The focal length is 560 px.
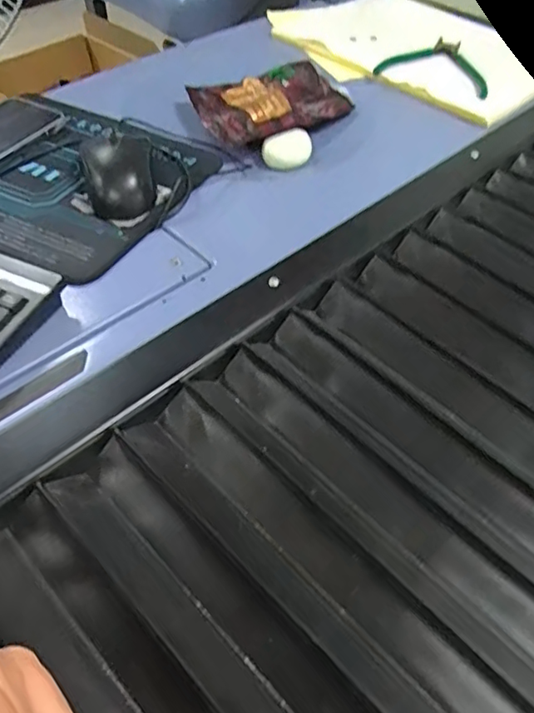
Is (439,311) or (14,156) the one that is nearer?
(439,311)

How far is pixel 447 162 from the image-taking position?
0.541 meters

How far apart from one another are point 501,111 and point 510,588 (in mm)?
502

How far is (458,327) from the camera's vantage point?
1.352 feet

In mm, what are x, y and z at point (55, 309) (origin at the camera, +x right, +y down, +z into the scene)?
(-144, -32, 380)

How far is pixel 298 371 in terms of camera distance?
37.4 centimetres

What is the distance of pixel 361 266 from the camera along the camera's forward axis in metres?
0.434

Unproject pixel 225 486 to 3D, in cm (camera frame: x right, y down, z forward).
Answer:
(-2.3, 7.4, 31.8)

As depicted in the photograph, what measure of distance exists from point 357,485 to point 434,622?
0.263 feet

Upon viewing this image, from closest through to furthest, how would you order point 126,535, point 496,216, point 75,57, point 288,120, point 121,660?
point 121,660 < point 126,535 < point 496,216 < point 288,120 < point 75,57

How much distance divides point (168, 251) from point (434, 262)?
0.209m

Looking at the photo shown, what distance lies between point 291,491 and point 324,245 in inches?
8.25

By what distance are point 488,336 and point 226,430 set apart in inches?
8.19

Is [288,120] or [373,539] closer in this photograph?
[373,539]

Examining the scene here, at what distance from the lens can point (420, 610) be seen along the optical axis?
28.5 centimetres

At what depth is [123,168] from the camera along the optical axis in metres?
0.455

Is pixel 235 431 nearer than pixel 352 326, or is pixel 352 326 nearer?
pixel 235 431

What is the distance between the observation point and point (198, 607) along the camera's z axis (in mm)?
281

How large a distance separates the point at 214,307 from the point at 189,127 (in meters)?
0.316

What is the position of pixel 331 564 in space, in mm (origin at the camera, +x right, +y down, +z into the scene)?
(34, 110, 297)

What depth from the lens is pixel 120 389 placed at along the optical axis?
1.108ft

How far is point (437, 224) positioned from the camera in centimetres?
47.4

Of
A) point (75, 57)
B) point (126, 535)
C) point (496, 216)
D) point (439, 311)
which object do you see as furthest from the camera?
point (75, 57)
